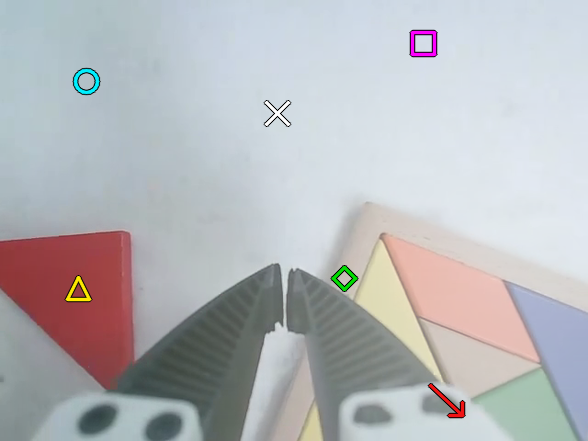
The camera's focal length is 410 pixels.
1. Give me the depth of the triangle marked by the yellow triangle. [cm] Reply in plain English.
Approximately 17.5 centimeters.
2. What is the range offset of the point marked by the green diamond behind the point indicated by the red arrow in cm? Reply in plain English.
Looks like 9.7 centimeters.
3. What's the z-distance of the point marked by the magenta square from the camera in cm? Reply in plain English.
Looks like 18.6 centimeters.
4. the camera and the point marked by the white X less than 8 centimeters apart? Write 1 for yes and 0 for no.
0
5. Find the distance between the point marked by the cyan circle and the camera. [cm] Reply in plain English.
That's 19.1 centimeters.
